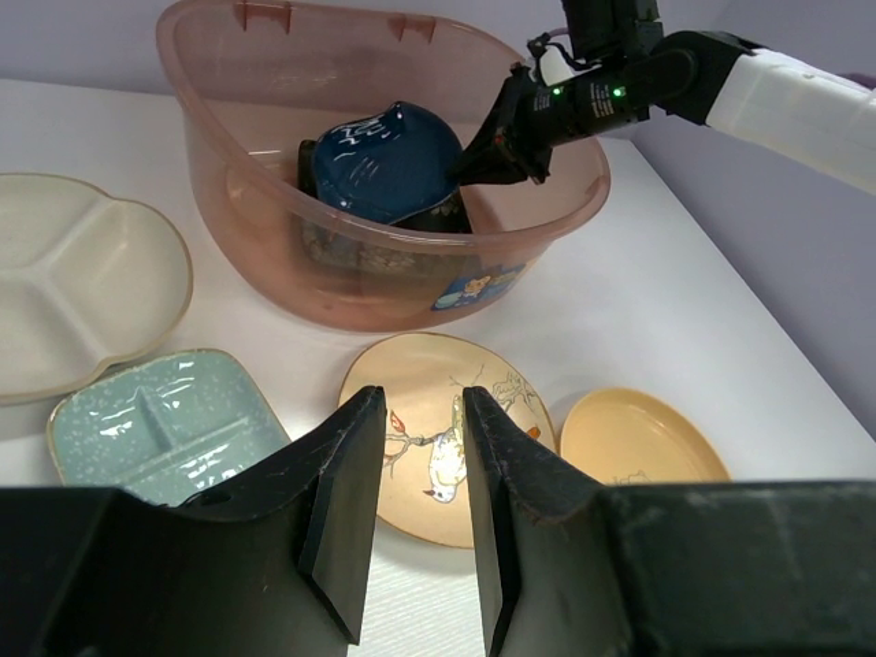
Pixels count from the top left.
In this image, how far are the gripper's fingertips from the mint-green plate at (x=162, y=430)? Measure in centimeters. Reply in plain English.

Distance from the claw tips to the mint-green plate at (x=162, y=430) is estimated at 30.1 cm.

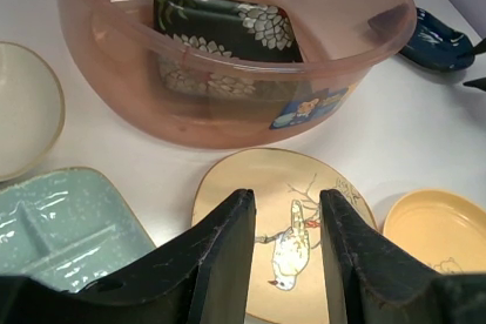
In this image, how far are the gripper's fingertips from the mint-green plate at (x=62, y=228)? Measure in centimeters. Reply in plain English.

Distance from the claw tips to the mint-green plate at (x=62, y=228) is estimated at 31.2 cm.

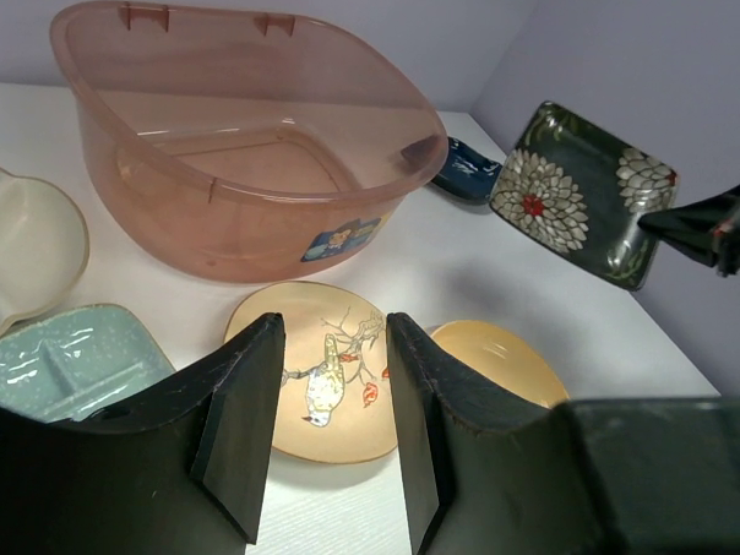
In this image, how far are the gripper's fingertips from the mint-green plate at (x=76, y=362)? Measure in centimeters. Reply in plain English.

Distance from the claw tips to the mint-green plate at (x=76, y=362) is estimated at 32.8 cm.

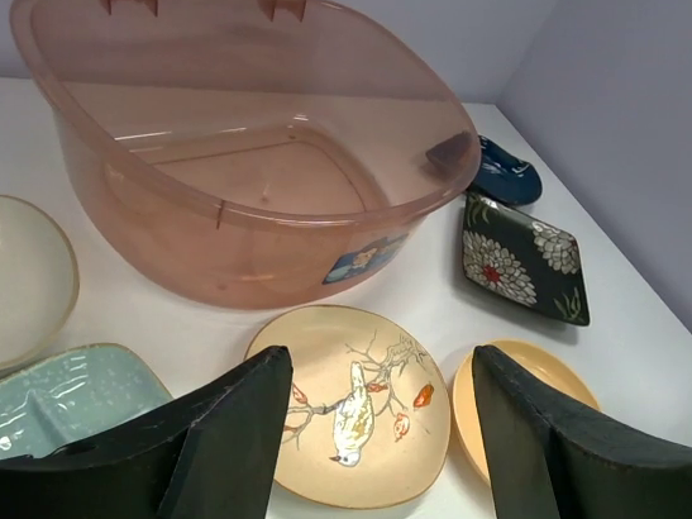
In this image, how far are the gripper's fingertips from the mint-green plate at (x=86, y=390)? Measure in centimeters. Reply in plain English.

Distance from the claw tips to the mint-green plate at (x=86, y=390) is estimated at 31.1 cm.

